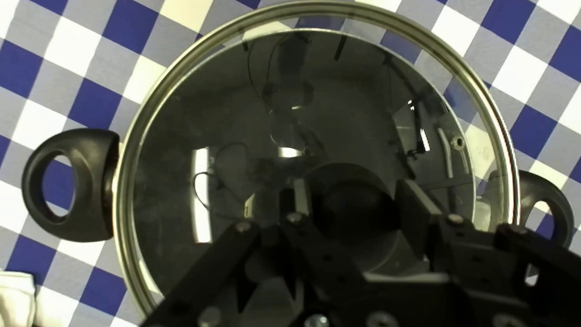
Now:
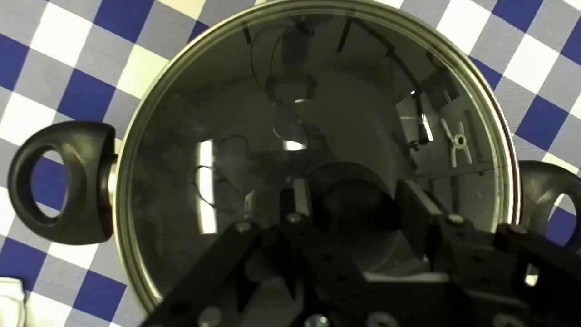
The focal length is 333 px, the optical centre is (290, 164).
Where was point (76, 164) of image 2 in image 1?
[83, 168]
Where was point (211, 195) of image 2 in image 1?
[208, 200]
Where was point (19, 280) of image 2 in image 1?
[30, 275]
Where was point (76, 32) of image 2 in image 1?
[86, 44]
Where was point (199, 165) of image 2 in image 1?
[198, 172]
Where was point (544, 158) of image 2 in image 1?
[532, 166]
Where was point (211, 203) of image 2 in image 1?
[209, 208]
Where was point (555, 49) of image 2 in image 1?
[543, 60]
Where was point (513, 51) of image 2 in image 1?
[502, 62]
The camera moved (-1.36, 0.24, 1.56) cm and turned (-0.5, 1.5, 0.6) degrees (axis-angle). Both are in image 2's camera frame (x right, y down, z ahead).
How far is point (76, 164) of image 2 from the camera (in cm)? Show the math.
In image 1: (83, 168)
Lens distortion: small
Without the rotation = (83, 168) rotated by (0.5, -1.5, -0.6) degrees = (71, 167)
Parallax in x = 71 − 76 = -5 px, too small to triangulate
Depth by eye ≈ 21.1 cm
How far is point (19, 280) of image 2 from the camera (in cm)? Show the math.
In image 1: (30, 275)
Lens distortion: small
Without the rotation = (30, 275) rotated by (0.5, -1.5, -0.6) degrees = (18, 277)
Parallax in y = 277 − 280 = -3 px, too small to triangulate
Depth by eye ≈ 32.4 cm
